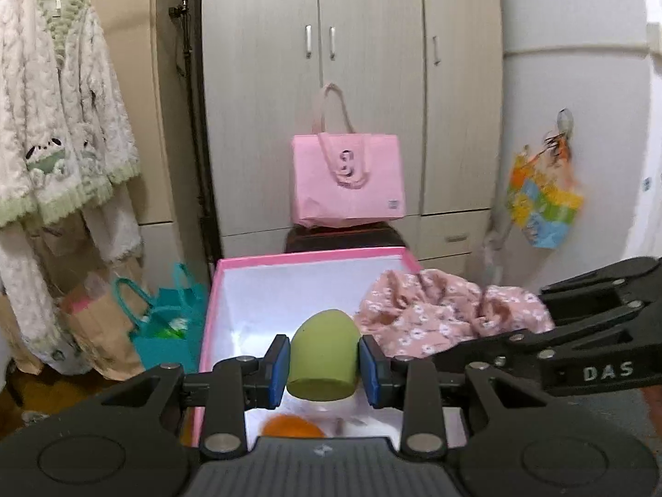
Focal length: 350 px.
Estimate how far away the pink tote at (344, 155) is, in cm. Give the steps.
Real size ~ 31.4 cm
Edges: (293, 155), (400, 155)
Size in pixels = 400 - 293 = 107 px
Depth = focal length * real size / size in pixels = 350 * 31.4 / 107 = 102.7 cm
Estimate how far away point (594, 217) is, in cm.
74.6
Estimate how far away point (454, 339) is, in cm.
15.6
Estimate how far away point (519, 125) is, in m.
1.041
